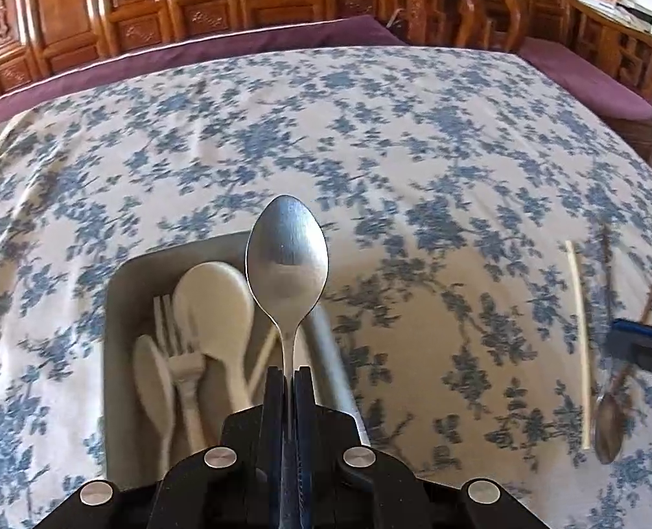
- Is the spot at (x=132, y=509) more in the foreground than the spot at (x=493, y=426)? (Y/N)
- Y
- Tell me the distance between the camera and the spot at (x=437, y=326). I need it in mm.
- 266 millimeters
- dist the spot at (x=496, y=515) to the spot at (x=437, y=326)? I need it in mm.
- 211 millimeters
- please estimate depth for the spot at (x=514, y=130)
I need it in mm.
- 458 millimeters
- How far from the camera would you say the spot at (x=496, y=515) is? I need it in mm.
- 60 millimeters
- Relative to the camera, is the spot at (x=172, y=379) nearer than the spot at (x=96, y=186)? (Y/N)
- Y
